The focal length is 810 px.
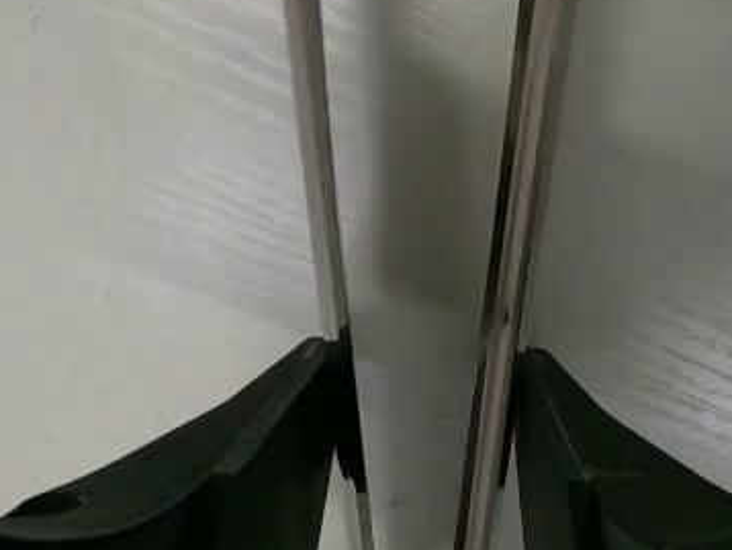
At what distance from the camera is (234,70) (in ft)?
0.447

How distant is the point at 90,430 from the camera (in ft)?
0.592

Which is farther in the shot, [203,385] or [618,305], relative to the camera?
[203,385]

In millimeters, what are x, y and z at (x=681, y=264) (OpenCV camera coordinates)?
(54, -2, 132)

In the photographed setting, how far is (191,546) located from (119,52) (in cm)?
9.4

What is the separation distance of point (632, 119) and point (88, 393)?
0.405 feet

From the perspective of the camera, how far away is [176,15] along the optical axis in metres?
0.135

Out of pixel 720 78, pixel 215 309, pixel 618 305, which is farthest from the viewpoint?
pixel 215 309

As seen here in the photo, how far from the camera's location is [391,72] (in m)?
0.130

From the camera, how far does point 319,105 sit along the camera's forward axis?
135mm

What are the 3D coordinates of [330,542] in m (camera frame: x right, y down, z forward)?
(-0.008, 0.059, 0.180)

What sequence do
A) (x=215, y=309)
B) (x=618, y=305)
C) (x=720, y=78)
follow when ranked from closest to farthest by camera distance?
(x=720, y=78) → (x=618, y=305) → (x=215, y=309)

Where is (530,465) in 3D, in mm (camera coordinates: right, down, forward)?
(24, 28, 115)

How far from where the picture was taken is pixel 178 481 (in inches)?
3.37

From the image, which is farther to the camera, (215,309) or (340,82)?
(215,309)

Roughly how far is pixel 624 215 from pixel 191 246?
0.079m

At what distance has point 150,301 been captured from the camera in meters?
0.161

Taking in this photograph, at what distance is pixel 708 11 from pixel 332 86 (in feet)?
0.197

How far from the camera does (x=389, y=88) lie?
13.1cm

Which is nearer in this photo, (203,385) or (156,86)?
(156,86)

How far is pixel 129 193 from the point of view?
0.497 feet

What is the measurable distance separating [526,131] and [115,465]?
0.258 feet

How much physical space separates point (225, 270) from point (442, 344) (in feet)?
0.141
